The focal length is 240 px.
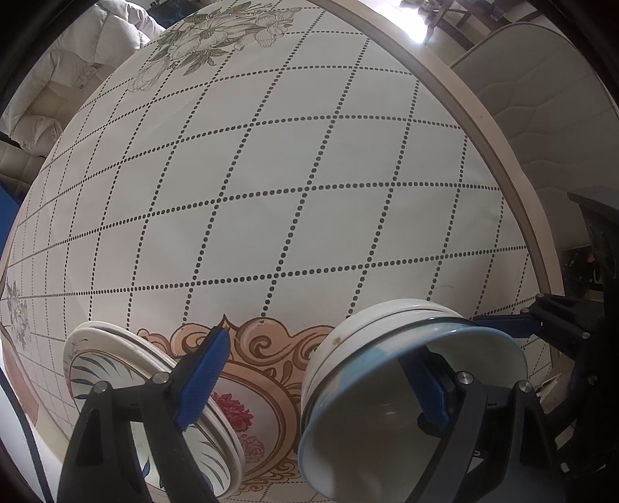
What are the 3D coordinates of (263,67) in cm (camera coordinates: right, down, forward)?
(-4.0, -16.5, 14.6)

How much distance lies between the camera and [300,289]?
0.16 meters

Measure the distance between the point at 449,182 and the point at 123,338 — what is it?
26.7cm

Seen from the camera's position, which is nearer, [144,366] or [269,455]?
[144,366]

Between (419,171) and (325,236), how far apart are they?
90 millimetres

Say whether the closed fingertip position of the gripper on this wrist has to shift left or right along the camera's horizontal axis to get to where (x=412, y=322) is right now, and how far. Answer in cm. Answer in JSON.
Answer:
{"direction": "right", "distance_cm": 4.2}

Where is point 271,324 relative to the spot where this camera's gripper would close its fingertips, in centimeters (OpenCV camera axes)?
(-2.7, 0.8, 2.8)

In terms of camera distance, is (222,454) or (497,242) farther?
(497,242)

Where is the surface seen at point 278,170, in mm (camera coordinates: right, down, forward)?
(-22, -63, 153)

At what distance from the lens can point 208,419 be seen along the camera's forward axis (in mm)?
117

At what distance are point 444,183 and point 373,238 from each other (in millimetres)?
77

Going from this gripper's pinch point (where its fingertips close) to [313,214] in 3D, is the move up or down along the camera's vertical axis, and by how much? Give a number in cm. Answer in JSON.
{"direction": "up", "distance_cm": 6.7}

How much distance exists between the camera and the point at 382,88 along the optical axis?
15.1 centimetres

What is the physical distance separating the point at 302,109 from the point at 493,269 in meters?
0.21

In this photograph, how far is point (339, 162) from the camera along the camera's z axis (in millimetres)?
154

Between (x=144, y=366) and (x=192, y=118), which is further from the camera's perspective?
(x=192, y=118)

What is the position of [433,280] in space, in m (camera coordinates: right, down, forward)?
(0.093, 0.014, 0.161)

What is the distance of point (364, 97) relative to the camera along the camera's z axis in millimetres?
151

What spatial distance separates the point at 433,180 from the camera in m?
0.16

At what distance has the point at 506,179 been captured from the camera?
15.9 cm

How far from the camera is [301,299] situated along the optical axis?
15.8cm

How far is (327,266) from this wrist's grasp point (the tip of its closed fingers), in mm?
44

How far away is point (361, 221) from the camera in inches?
6.18

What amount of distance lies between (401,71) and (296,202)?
6.34 inches

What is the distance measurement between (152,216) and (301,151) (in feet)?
0.41
